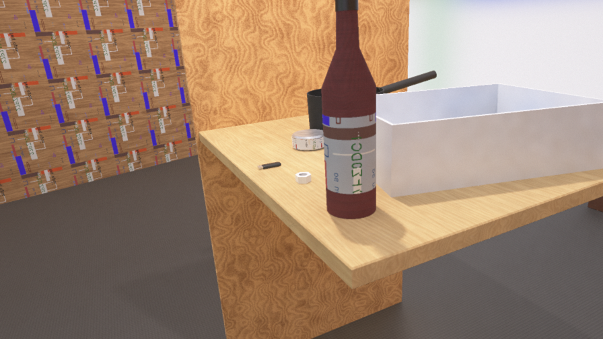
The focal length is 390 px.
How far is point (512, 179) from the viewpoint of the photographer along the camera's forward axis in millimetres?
663

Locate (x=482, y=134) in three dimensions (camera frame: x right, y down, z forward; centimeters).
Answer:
(29.1, -5.6, 62.6)

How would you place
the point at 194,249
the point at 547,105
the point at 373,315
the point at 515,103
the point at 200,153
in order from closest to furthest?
1. the point at 547,105
2. the point at 515,103
3. the point at 200,153
4. the point at 373,315
5. the point at 194,249

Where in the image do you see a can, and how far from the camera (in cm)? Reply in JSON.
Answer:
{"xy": [308, 140], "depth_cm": 89.8}

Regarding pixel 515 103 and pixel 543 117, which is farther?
pixel 515 103

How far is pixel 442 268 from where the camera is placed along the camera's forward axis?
2.04 metres

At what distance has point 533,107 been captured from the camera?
0.83 m

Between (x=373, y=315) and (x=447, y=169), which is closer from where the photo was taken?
(x=447, y=169)

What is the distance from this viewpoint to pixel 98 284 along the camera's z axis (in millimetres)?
2088

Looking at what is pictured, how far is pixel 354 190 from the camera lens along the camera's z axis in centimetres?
55.0

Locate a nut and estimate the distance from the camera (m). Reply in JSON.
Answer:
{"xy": [303, 177], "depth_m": 0.710}

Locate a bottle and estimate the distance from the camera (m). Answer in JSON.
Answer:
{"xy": [349, 122], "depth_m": 0.519}

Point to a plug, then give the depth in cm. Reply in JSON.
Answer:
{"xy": [269, 165], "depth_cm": 80.6}

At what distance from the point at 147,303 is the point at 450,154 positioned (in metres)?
1.76

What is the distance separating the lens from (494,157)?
0.64 m

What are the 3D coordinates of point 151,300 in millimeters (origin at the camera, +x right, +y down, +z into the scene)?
(-746, 652, 1932)

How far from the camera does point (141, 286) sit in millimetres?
2051

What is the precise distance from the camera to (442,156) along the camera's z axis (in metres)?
0.62

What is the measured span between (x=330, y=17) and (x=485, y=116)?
801 mm

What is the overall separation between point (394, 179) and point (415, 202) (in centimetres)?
4.9

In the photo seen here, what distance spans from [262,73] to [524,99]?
0.73 m
